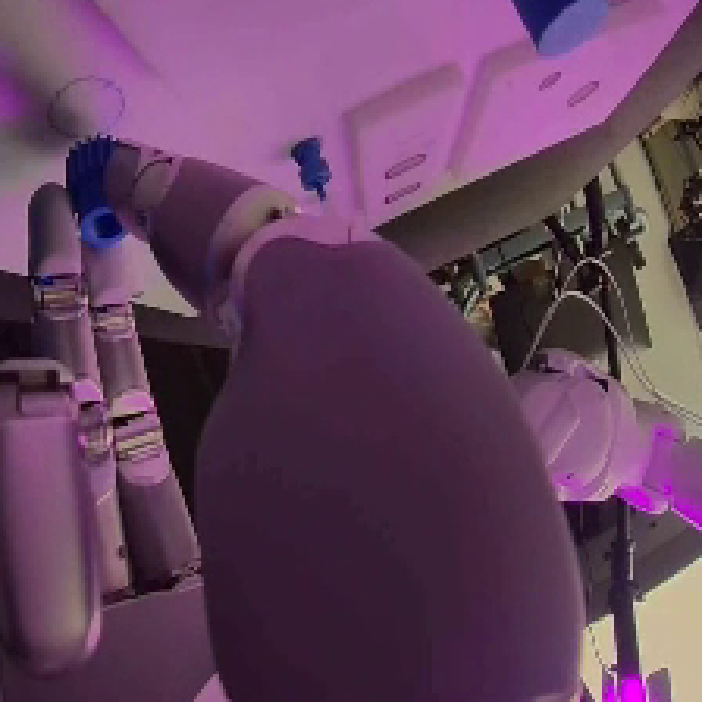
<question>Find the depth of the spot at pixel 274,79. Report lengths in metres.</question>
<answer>0.132 m</answer>
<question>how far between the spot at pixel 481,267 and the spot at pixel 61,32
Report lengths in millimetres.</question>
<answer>1420 mm</answer>
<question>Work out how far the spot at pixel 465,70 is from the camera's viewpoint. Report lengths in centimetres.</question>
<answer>17.8 cm</answer>
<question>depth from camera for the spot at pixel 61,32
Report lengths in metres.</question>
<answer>0.074 m</answer>
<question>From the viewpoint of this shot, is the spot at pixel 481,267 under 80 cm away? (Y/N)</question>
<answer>N</answer>
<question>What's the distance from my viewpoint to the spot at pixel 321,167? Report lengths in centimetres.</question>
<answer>18.2 cm</answer>
